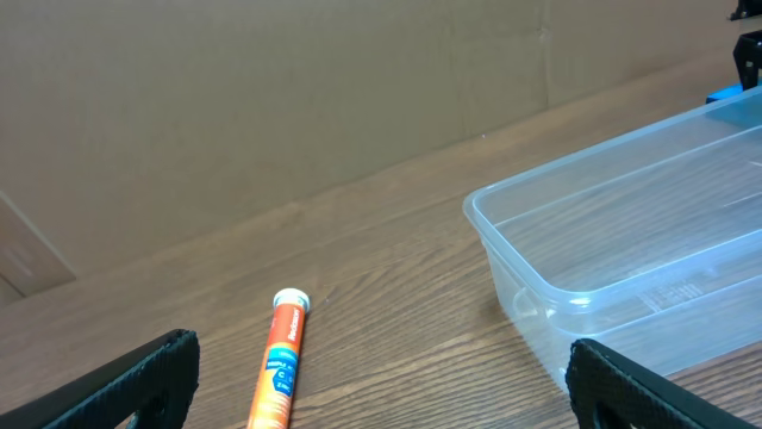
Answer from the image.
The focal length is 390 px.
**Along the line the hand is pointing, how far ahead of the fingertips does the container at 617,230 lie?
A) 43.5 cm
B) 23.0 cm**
B

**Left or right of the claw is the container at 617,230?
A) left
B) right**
B

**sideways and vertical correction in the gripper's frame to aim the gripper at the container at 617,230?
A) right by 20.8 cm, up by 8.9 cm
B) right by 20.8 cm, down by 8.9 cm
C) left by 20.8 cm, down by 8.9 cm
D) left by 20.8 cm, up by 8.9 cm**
B

